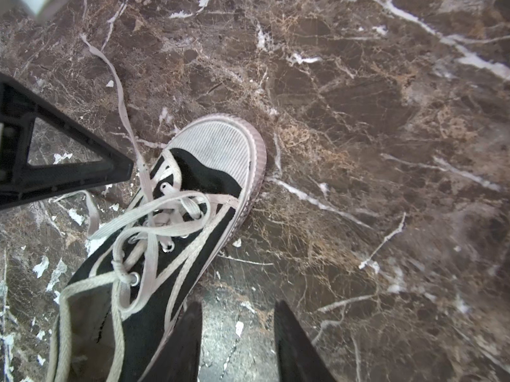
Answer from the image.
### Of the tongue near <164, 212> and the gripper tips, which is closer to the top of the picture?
the tongue near <164, 212>

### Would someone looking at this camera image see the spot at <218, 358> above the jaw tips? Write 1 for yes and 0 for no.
0

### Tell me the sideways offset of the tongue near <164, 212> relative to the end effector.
2.2 inches to the left

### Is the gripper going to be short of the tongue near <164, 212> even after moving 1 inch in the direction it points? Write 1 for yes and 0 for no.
1

